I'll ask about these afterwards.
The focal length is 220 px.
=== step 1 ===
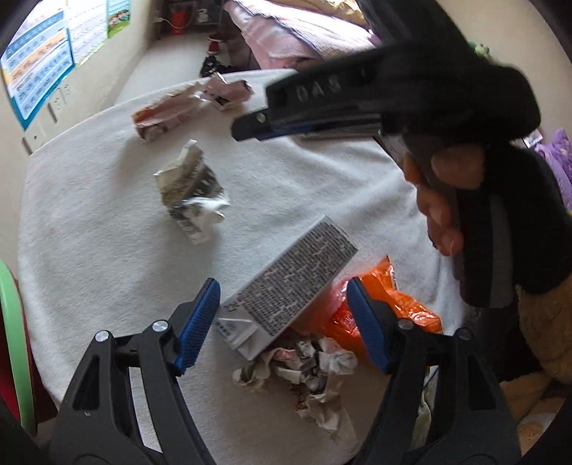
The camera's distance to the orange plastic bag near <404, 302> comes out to 154 mm.
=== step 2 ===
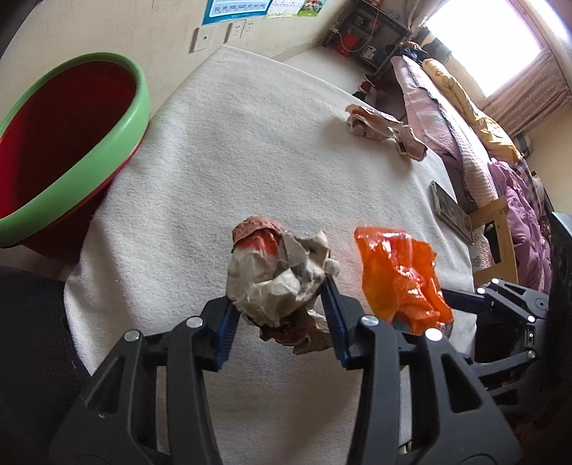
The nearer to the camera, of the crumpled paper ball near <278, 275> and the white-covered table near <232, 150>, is the crumpled paper ball.
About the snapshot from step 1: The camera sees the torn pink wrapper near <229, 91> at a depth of 246 mm.
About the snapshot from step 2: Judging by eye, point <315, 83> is 304 mm from the camera.
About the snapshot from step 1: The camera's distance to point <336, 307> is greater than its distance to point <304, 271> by 34 mm.
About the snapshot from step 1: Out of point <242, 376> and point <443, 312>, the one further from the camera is point <443, 312>.
